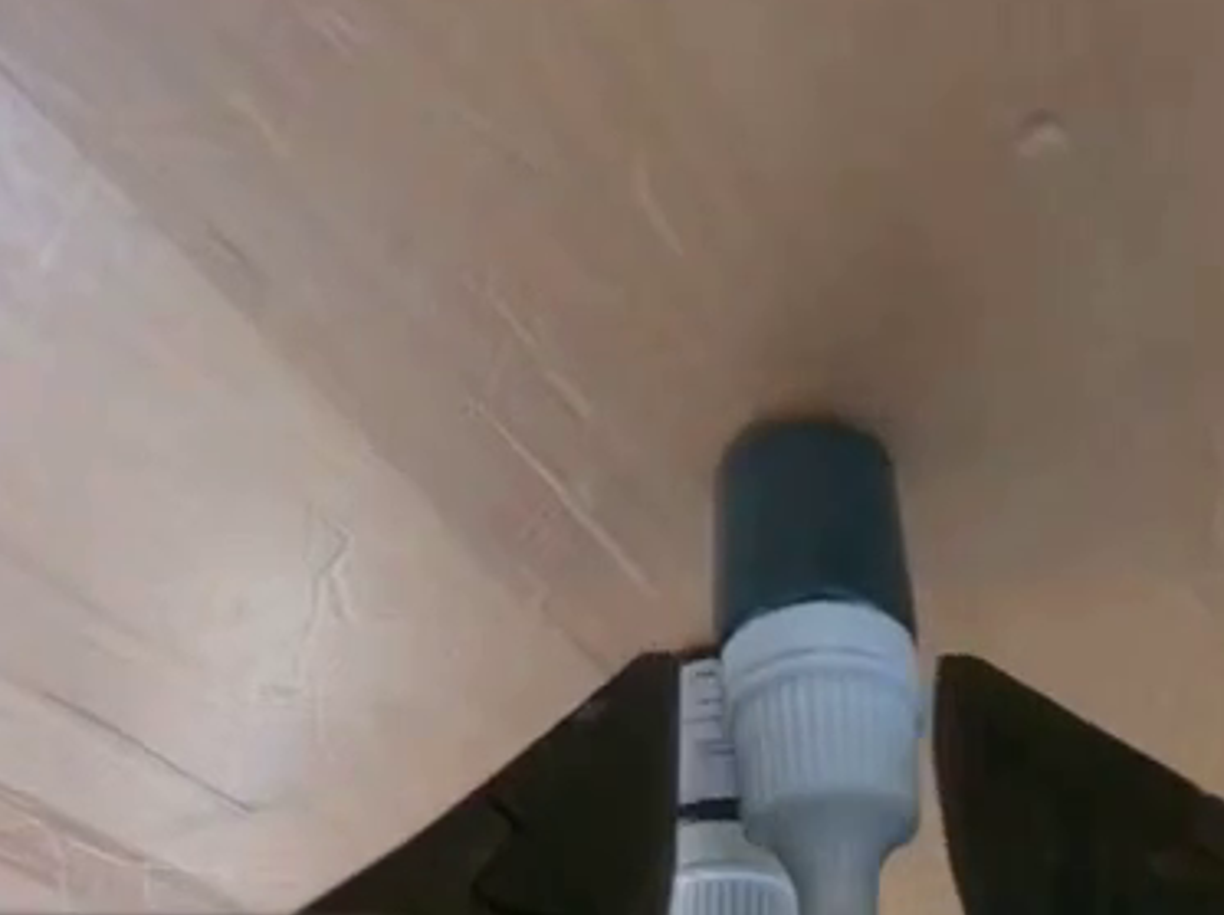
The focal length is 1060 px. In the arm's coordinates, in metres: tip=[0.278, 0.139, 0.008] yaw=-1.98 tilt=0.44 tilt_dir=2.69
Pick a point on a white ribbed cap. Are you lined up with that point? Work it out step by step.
White ribbed cap: at (808, 660)
Spot straight below the gripper: (825, 720)
Offset right in the picture ≈ -0.003 m
Offset up in the picture ≈ 0.017 m
Picture right, in the arm's axes = (cos(yaw), sin(yaw)) = (cos(-1.98), sin(-1.98)) = (-0.398, -0.917)
Picture up, in the arm's axes = (-sin(yaw), cos(yaw)) = (0.917, -0.398)
Move = offset right × picture right + offset up × picture up = -0.003 × (-0.398, -0.917) + 0.017 × (0.917, -0.398) = (0.017, -0.004) m
Goal = tip + move = (0.278, 0.139) + (0.017, -0.004) = (0.295, 0.135) m
Length of the move = √(0.017² + (-0.004)²) = 0.017 m
Lined up (within 0.02 m)? 0.017 < 0.02, so yes
